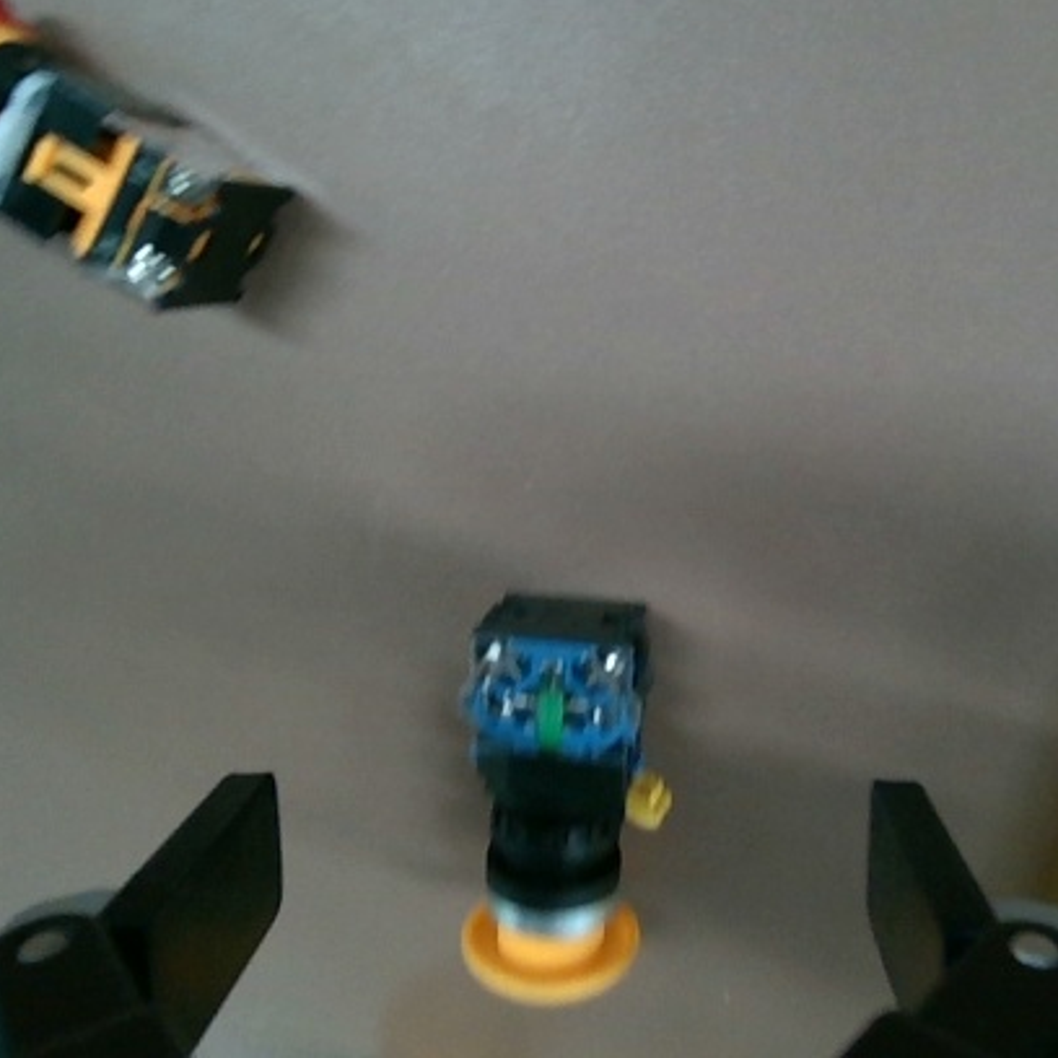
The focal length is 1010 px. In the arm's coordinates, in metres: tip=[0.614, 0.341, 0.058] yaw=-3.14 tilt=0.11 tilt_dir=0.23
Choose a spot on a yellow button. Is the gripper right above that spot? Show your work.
Yellow button: pixel (556, 812)
Where the gripper would land: (612, 725)
Error right in the picture ≈ -0.012 m
Error up in the picture ≈ -0.020 m
Picture right, in the arm's axes = (cos(yaw), sin(yaw)) = (cos(-3.14), sin(-3.14)) = (-1.000, -0.002)
Picture up, in the arm's axes = (-sin(yaw), cos(yaw)) = (0.002, -1.000)
Move = error right · picture right + error up · picture up = -0.012 · (-1.000, -0.002) + (-0.020) · (0.002, -1.000) = (0.012, 0.020) m
New position = tip + move = (0.614, 0.341) + (0.012, 0.020) = (0.626, 0.361) m
Length of the move = √(0.012² + 0.020²) = 0.023 m
Lined up (within 0.02 m)? 0.023 ≥ 0.02, so no
